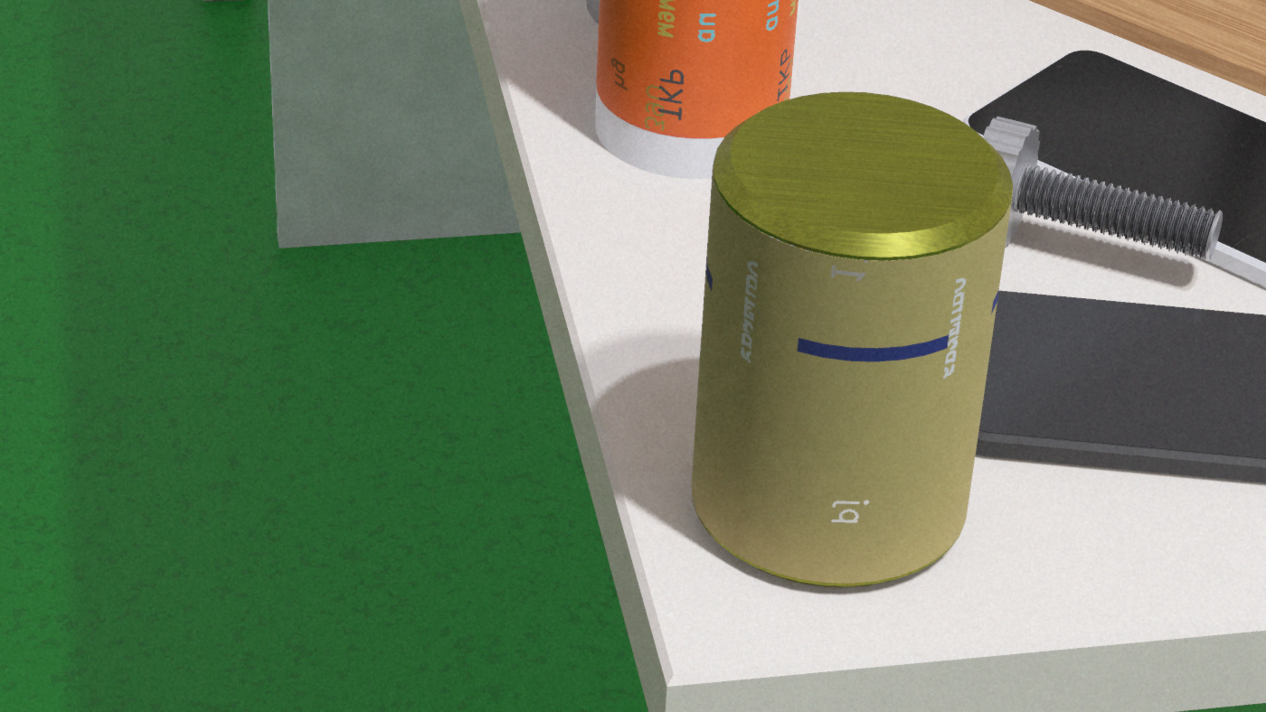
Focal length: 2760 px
Q1. For this image, determine the depth of the can seen at <846, 335>. (in millimetres)
A1. 664 mm

Q2. depth of the bolt seen at <1096, 200>
(in millimetres)
A2. 828 mm

Q3. Quick check: how far is the spot at <543, 244> from the spot at <227, 371> in millimetres?
A3. 1471 mm

Q4. How much farther into the scene does the spot at <543, 244> lie than the spot at <797, 491> in millimetres?
A4. 153 mm

Q5. Based on this photo, what's the distance between the can seen at <846, 335> and the bolt seen at <1096, 200> in millimetres?
A5. 191 mm

Q6. What is the range offset of the spot at <485, 129> behind the spot at <617, 70> in millimetres?
A6. 1537 mm

